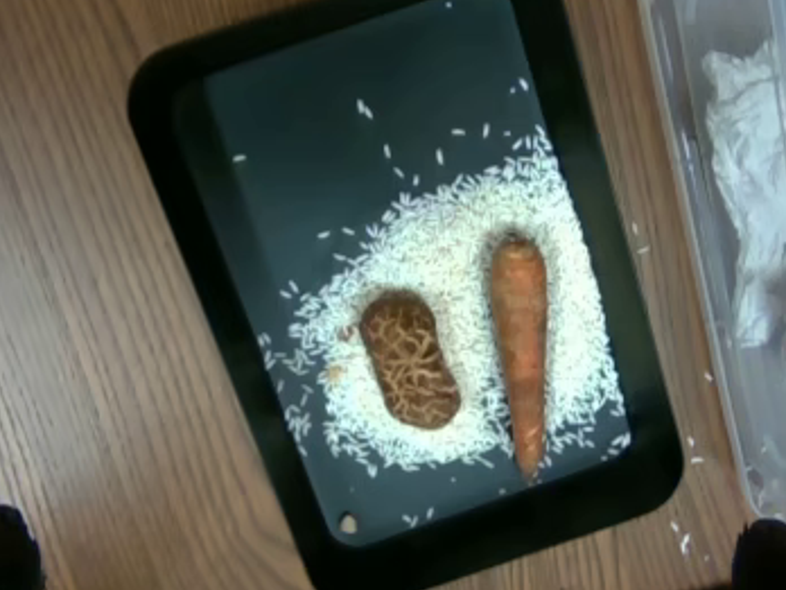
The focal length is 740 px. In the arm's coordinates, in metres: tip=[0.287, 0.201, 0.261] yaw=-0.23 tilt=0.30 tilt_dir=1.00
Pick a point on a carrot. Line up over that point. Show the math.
Carrot: at (516, 272)
Where the gripper would land: (329, 263)
Offset right in the image ≈ 0.084 m
Offset up in the image ≈ -0.001 m
Image right, in the arm's axes = (cos(yaw), sin(yaw)) = (cos(-0.23), sin(-0.23)) = (0.974, -0.228)
Image up, in the arm's axes = (-sin(yaw), cos(yaw)) = (0.228, 0.974)
Move = offset right × image right + offset up × image up = 0.084 × (0.974, -0.228) + (-0.001) × (0.228, 0.974) = (0.082, -0.020) m
New position = tip + move = (0.287, 0.201) + (0.082, -0.020) = (0.369, 0.181) m
Distance to move = √(0.082² + (-0.020)²) = 0.084 m
Already lined up (within 0.02 m)? 0.084 ≥ 0.02, so no
